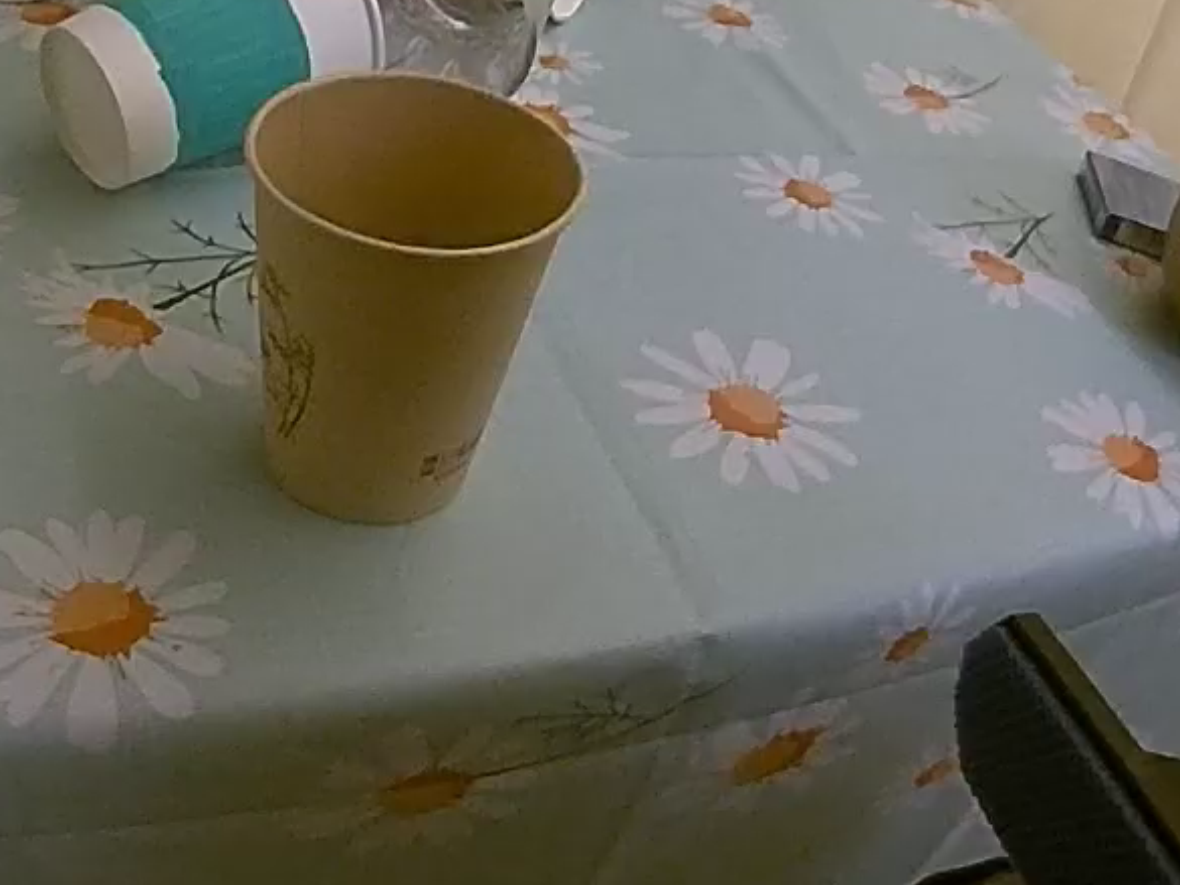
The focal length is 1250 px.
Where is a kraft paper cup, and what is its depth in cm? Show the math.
Pixel: (410, 198)
Opposite edges: (408, 76), (435, 510)
Size in the image = √((435 − 408)² + (510 − 76)²) = 435 px
Actual size ≈ 10.1 cm
Distance = focal length × actual size / size in the image = 1250 × 10.1 / 435 = 29.0 cm
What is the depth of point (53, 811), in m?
0.240
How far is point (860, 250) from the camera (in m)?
0.424
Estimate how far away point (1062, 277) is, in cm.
43.5
